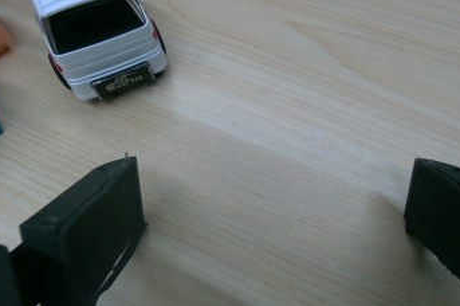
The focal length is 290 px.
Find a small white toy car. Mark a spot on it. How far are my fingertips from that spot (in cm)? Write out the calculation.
Where the fingertips would meet: pixel (270, 167), depth ≈ 11.2 cm
Small white toy car: pixel (101, 32), depth ≈ 10.3 cm
Ahead = object depth - fingertip depth = 10.3 - 11.2 = -0.9 cm
Right of the fingertips ≈ -6.1 cm
Down from the fingertips ≈ -4.8 cm
Distance = √(ahead² + right² + down²) = √((-0.9)² + (-6.1)² + (-4.8)²) = 7.8 cm
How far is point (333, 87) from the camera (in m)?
0.124
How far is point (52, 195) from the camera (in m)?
0.102
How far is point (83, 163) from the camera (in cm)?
10.8
